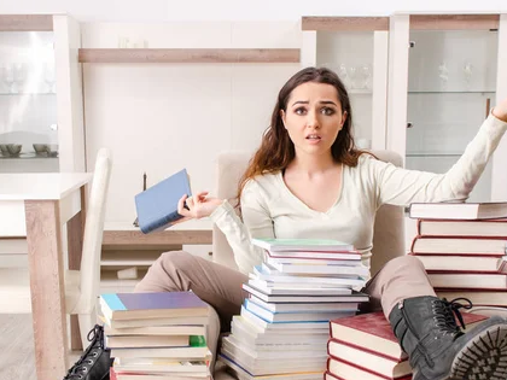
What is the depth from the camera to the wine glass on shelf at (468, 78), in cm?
404.7
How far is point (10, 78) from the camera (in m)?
4.05
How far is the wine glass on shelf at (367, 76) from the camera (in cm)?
397.7
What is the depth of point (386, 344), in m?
1.49
